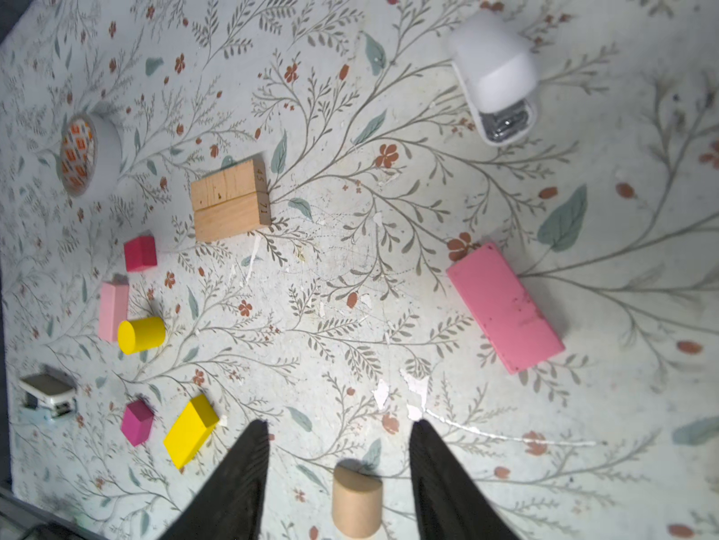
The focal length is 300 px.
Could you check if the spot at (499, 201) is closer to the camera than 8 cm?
no
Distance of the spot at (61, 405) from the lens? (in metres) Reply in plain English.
The spot at (61, 405) has a depth from the camera of 0.364 m.
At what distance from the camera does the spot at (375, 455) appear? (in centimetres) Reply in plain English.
The spot at (375, 455) appears at a camera distance of 20.9 cm.
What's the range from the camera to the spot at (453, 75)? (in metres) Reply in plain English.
The distance between the lens and the spot at (453, 75) is 0.183 m.
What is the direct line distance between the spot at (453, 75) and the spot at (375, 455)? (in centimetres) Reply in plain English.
The direct distance between the spot at (453, 75) and the spot at (375, 455) works out to 23.3 cm.
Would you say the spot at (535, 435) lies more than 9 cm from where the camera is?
yes
